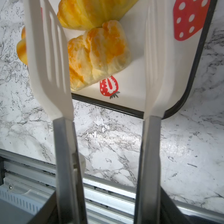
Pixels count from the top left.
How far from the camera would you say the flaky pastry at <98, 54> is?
14.2 centimeters from the camera.
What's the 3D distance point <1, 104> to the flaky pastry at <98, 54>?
29.2 centimeters
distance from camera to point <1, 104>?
Approximately 29.3 centimeters.
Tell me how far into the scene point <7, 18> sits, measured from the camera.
Estimated at 24.7 centimeters.
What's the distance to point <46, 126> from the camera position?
Looks like 25.5 centimeters.
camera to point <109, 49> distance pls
It's about 14.3 centimeters away.
